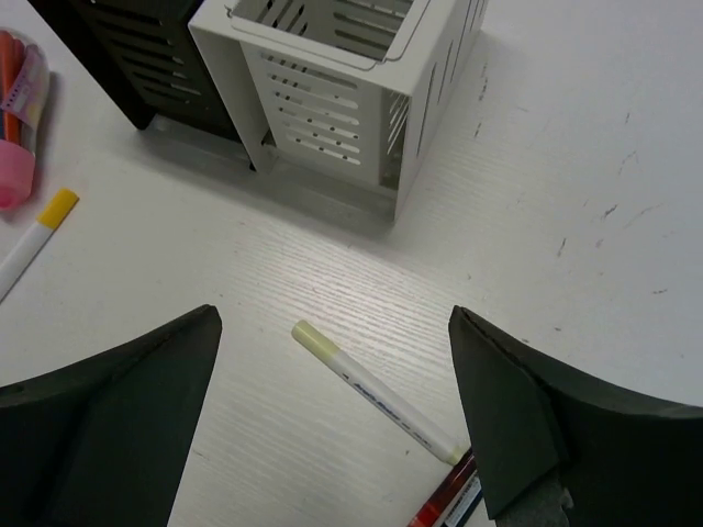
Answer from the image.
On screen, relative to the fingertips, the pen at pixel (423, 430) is lower.
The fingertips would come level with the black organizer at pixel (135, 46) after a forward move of 17.4 cm.
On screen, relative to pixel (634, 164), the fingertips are lower.
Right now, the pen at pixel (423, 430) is 13.3 cm from the gripper tips.
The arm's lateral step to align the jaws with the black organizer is 12.0 cm left.
